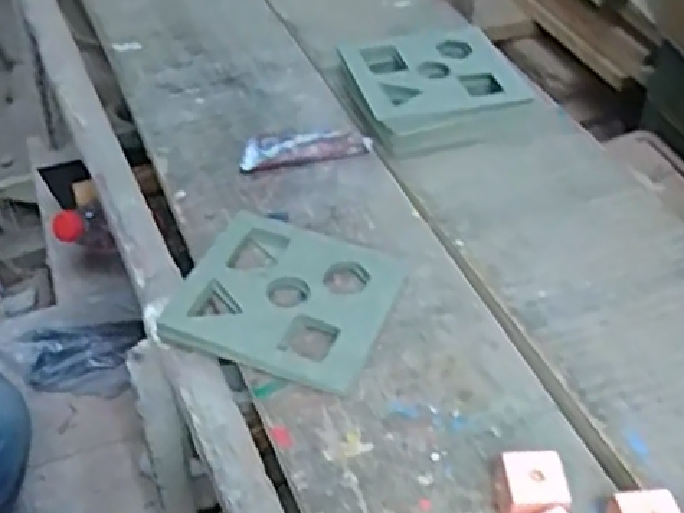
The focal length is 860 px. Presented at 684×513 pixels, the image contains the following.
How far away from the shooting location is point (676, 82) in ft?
4.854

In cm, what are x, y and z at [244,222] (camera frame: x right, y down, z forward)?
(-7.3, -2.5, 64.5)

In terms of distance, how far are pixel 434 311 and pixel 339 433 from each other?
0.396 feet

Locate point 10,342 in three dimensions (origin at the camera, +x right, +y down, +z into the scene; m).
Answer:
(-0.374, 0.097, 0.962)

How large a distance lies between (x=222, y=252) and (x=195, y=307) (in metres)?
0.053

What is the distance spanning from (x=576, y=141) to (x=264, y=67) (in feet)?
0.971

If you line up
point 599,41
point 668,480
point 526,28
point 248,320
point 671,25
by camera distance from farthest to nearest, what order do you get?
point 526,28 → point 599,41 → point 671,25 → point 248,320 → point 668,480

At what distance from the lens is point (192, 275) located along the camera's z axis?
23.73 inches

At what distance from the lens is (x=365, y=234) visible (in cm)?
65.4

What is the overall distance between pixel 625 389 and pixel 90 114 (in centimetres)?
52.7

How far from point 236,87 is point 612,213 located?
0.350 m

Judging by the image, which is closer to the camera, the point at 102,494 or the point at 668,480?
the point at 668,480

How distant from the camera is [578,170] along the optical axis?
704mm

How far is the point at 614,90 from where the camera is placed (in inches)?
65.31

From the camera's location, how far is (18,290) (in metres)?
1.437

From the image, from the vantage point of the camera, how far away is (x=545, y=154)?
0.715m

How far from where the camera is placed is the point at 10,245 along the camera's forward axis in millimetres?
1470

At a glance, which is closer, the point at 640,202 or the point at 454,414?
the point at 454,414

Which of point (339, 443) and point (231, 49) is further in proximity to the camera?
point (231, 49)

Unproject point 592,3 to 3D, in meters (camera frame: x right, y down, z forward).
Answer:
(0.465, -0.469, 1.622)

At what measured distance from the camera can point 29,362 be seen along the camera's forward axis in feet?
3.137

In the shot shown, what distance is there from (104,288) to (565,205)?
592mm

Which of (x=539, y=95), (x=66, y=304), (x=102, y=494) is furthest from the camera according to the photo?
(x=66, y=304)
